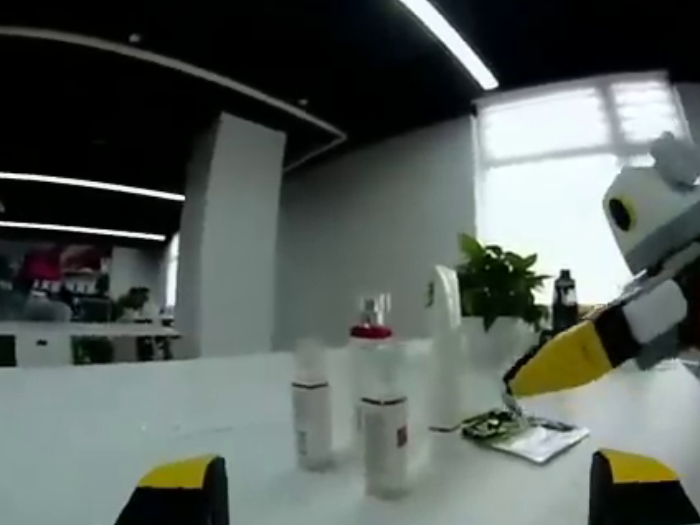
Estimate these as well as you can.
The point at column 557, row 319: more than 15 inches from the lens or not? Yes
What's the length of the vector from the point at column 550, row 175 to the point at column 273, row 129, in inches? Best guess: 95.7 inches.
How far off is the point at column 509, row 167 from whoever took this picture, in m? Its depth is about 2.343 metres.
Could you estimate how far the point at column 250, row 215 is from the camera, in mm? Estimated at 2897 millimetres.
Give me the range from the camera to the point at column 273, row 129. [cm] It's 310.3 centimetres away.
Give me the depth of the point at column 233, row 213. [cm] Estimated at 279.5 centimetres.
